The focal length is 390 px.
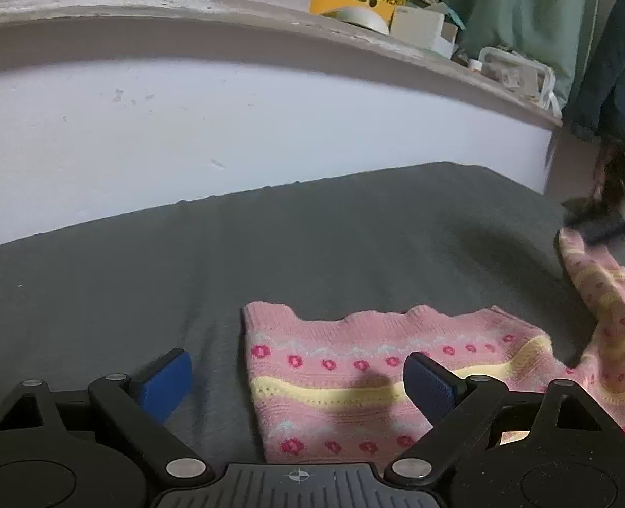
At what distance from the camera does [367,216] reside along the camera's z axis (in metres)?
0.302

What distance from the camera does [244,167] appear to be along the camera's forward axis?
33.7cm

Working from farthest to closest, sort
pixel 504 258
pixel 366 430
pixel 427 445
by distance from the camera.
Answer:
pixel 504 258 → pixel 366 430 → pixel 427 445

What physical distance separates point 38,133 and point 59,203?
0.055 metres

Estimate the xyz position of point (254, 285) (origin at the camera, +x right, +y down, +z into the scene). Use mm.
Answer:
(-31, 17, 202)

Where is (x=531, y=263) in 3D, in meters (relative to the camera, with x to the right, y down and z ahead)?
(0.188, 0.008, 0.292)

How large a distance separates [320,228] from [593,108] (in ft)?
4.026

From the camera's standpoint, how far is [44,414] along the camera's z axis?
65mm

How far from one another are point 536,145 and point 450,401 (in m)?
1.180

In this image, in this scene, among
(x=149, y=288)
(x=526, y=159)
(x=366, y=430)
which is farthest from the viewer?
(x=526, y=159)

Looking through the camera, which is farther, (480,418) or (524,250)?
(524,250)

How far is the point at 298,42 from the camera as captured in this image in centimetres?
30.5

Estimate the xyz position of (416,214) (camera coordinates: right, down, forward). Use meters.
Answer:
(0.091, -0.034, 0.325)

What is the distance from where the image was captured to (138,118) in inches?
9.75

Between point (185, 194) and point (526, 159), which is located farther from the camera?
point (526, 159)

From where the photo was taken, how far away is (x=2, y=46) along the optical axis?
0.153 meters

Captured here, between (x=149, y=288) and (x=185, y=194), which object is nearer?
(x=149, y=288)

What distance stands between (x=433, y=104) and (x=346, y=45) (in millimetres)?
222

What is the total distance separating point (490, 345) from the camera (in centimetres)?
18.3

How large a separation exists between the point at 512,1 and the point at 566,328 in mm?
1316

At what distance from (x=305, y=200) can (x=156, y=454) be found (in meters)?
0.261

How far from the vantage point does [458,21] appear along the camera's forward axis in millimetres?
865

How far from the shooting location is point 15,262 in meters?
0.176
